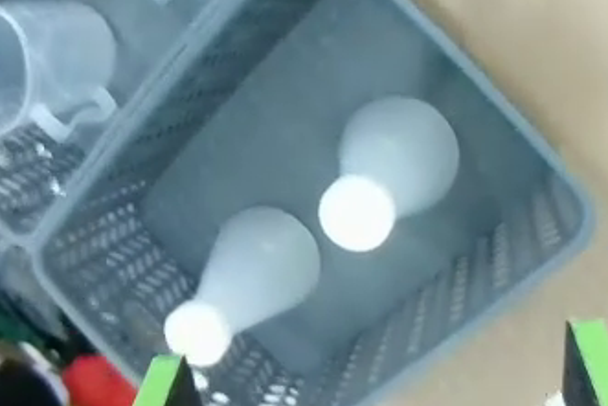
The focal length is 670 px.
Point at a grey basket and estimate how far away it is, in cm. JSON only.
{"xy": [315, 37], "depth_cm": 46.6}
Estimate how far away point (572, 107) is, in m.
0.43
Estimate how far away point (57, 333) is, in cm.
161.4
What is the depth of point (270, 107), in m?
0.49
